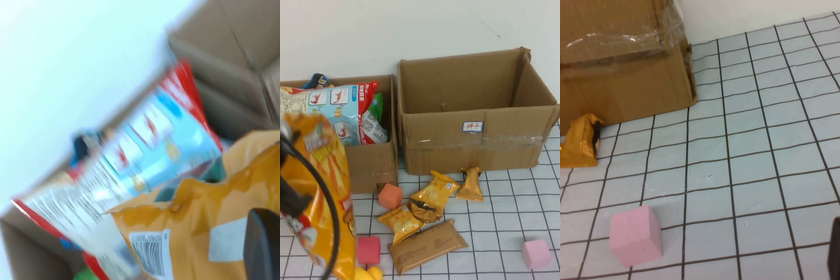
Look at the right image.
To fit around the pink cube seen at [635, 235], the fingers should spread five centimetres.
